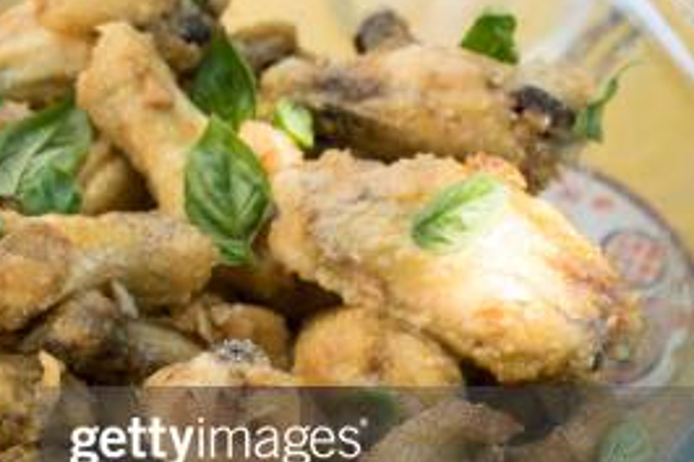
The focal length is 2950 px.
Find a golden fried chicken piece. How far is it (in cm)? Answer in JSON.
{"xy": [463, 277], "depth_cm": 69.1}
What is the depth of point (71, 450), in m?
0.687
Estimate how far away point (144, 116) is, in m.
0.729
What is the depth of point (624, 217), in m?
0.786
